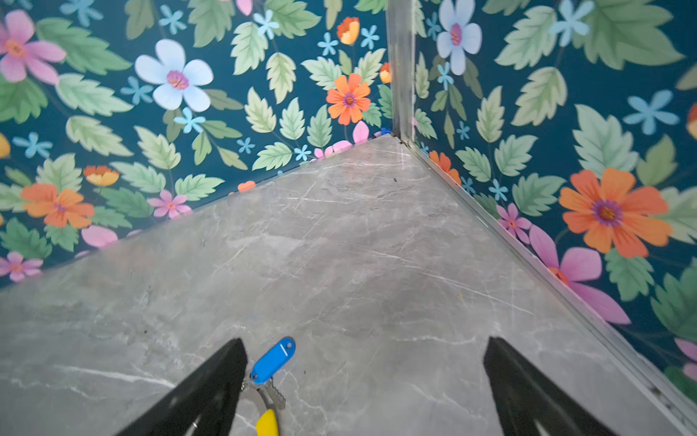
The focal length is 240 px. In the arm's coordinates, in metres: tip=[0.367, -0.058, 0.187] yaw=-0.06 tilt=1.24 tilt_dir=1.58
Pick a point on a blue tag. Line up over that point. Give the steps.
Blue tag: at (279, 355)
Spot straight below the gripper: (402, 411)
Error right in the picture ~ -0.123 m
Error up in the picture ~ 0.048 m
Picture right, in the arm's axes = (cos(yaw), sin(yaw)) = (cos(-0.06), sin(-0.06)) = (0.998, -0.060)
Picture up, in the arm's axes = (-sin(yaw), cos(yaw)) = (0.060, 0.998)
Move = error right * picture right + error up * picture up = -0.123 * (0.998, -0.060) + 0.048 * (0.060, 0.998) = (-0.120, 0.055) m
Goal = tip + move = (0.367, -0.058) + (-0.120, 0.055) = (0.247, -0.003) m
Distance to move = sqrt((-0.120)**2 + 0.055**2) = 0.132 m
Lined up before the move (within 0.02 m)? 0.132 >= 0.02, so no
